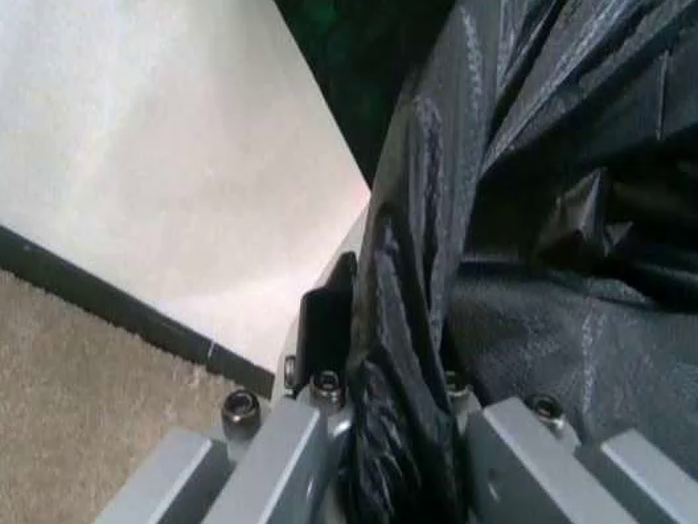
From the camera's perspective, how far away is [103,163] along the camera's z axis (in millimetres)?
361

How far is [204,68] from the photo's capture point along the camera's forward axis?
0.309 m

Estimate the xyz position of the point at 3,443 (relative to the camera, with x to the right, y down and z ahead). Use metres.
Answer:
(-0.339, 0.133, 0.392)

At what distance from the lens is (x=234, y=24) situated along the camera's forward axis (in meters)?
0.291

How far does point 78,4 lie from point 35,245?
0.803 ft

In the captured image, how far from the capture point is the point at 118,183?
0.378 m

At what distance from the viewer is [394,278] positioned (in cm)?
9.8

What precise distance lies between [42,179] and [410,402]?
40.9 centimetres

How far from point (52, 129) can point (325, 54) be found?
232mm

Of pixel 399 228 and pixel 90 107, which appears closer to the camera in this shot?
pixel 399 228

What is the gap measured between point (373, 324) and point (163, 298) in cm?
46.7

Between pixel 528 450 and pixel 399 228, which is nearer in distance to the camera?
pixel 528 450

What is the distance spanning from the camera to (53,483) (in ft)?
1.361

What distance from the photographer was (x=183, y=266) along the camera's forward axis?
0.463m

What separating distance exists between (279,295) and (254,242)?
0.265 ft

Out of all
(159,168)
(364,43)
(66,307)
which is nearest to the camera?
(364,43)

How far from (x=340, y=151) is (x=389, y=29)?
115mm

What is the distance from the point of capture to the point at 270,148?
363 millimetres

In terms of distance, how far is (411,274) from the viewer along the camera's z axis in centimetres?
9.7

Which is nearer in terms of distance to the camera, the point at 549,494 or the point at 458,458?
the point at 549,494

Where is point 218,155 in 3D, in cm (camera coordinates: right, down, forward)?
(-11.2, -6.9, 36.3)

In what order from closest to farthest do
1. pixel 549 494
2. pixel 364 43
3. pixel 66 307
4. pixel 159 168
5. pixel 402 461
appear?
pixel 549 494, pixel 402 461, pixel 364 43, pixel 159 168, pixel 66 307

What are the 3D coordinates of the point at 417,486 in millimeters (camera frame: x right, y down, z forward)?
(14, 36, 90)
